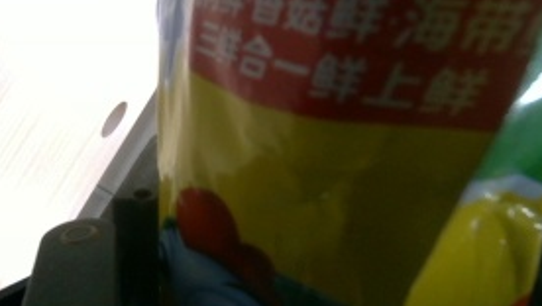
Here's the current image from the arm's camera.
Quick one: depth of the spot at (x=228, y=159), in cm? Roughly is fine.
Approx. 6 cm.
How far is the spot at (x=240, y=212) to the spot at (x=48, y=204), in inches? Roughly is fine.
Approx. 18 in.
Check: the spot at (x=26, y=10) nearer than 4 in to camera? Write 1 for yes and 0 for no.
0
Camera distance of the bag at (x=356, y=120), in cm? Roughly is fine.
Approx. 5 cm.
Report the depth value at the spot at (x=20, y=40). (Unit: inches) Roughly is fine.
Approx. 10 in.
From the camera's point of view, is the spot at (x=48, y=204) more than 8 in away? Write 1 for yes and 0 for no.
1
